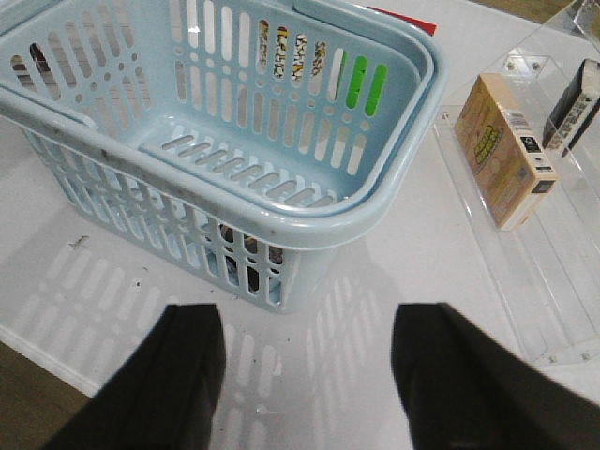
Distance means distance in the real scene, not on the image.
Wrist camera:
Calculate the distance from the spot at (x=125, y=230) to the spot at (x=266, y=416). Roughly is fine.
~20 centimetres

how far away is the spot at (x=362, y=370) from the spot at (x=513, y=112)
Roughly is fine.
~30 centimetres

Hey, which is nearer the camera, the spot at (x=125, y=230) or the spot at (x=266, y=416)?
the spot at (x=266, y=416)

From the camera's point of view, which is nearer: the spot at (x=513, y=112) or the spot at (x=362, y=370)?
the spot at (x=362, y=370)

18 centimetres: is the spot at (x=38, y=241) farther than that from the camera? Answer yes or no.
yes

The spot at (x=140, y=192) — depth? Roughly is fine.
~36 centimetres

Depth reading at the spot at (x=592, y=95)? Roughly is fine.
~40 centimetres

